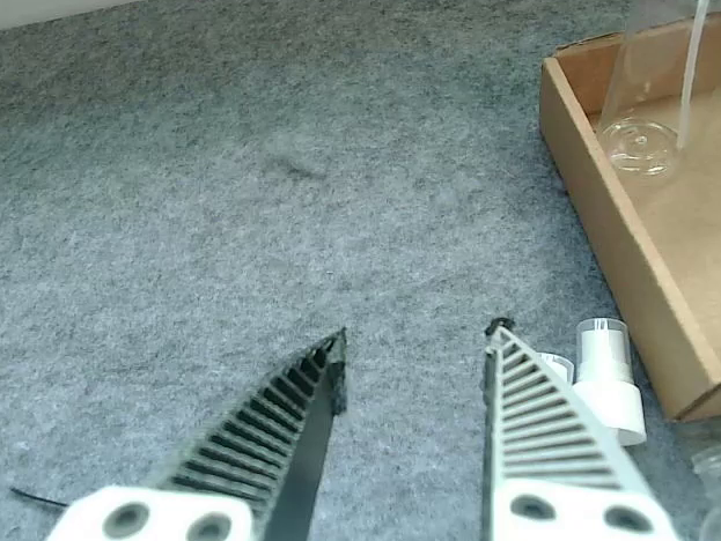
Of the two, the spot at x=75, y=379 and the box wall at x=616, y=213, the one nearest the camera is the box wall at x=616, y=213.
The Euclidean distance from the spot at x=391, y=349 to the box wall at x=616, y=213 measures 99 mm.
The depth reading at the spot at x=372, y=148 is 274 mm.
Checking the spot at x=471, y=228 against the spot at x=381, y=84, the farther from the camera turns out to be the spot at x=381, y=84.
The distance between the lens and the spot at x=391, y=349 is 217 mm.
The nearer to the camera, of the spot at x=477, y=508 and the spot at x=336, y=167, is the spot at x=477, y=508.
